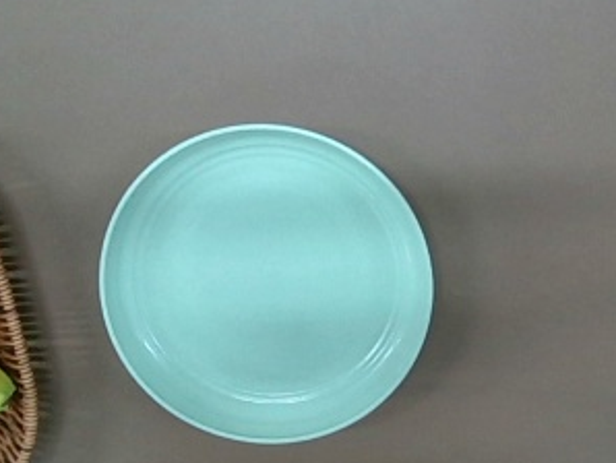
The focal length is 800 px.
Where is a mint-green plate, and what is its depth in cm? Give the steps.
Pixel: (269, 269)
Edge pixels: (149, 166), (383, 400)
Size in pixels = √((383 - 149)² + (400 - 166)²) = 331 px
True size ≈ 19.8 cm
Depth = focal length · true size / size in pixels = 800 · 19.8 / 331 = 47.9 cm
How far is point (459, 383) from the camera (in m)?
0.52
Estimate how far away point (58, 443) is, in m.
0.52
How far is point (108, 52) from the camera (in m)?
0.47
